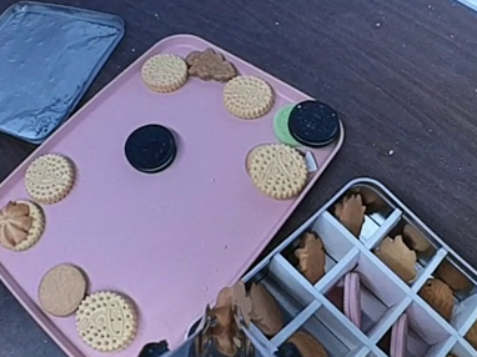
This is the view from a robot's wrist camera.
(1) If you stood in front of the camera, facing it, which way, right or left, would you turn your head to look straight at the crinkled silver tray at [31, 66]?
A: left B: right
Solution: B: right
(2) If a hook dragged the white divided box at [387, 297] horizontally until it reached the nearer side edge of the picture, would it move right or left?
A: left B: right
Solution: B: right
(3) The crinkled silver tray at [31, 66] would fall on which page of a book spread, left or right, if the image is printed as-is?
A: right B: left
Solution: B: left
